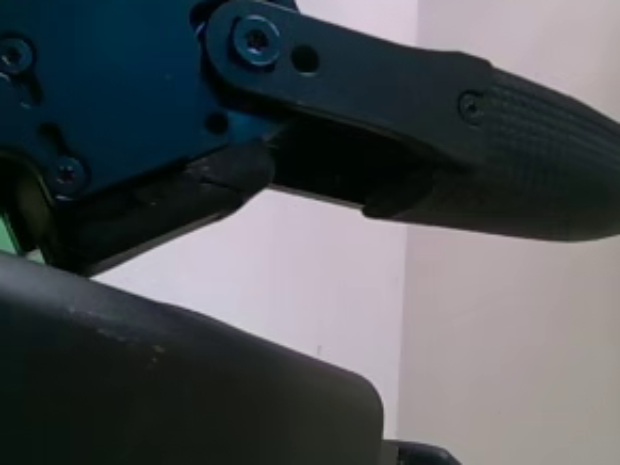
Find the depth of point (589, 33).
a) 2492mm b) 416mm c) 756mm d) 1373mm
c) 756mm
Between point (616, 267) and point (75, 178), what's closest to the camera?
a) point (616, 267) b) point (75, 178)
b) point (75, 178)
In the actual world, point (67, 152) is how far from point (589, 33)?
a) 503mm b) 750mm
b) 750mm
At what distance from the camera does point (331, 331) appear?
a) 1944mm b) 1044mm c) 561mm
c) 561mm
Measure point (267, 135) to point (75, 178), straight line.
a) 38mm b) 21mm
b) 21mm
